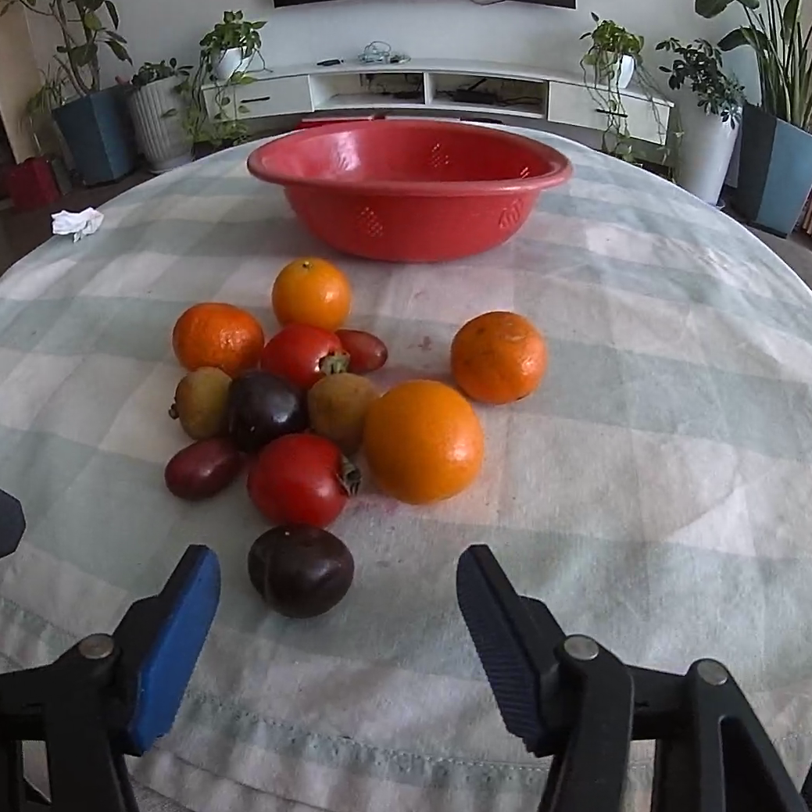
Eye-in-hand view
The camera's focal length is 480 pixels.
[request] If a plate must go to the right of both the dark plum at <300, 580> and the crumpled white tissue at <76, 222> in the image, which one must it go beside, the dark plum at <300, 580> or the crumpled white tissue at <76, 222>?
[reply] the dark plum
[request] Turn the image upside down: which of the crumpled white tissue at <76, 222> or the dark plum at <300, 580> would now appear higher?
[reply] the dark plum
[request] To bring the camera into contact with one of the dark plum at <300, 580> or the crumpled white tissue at <76, 222>, which needs more travel?
[reply] the crumpled white tissue
[request] Compared with the crumpled white tissue at <76, 222>, does the dark plum at <300, 580> have more room between it and the photo's top edge?
[reply] yes
[request] If the crumpled white tissue at <76, 222> tows the dark plum at <300, 580> behind it, which way is the pair heading in the image, left or right?
[reply] left
[request] If the camera may only move in a straight line, which of the dark plum at <300, 580> or the crumpled white tissue at <76, 222> is the longer trip to bump?
[reply] the crumpled white tissue
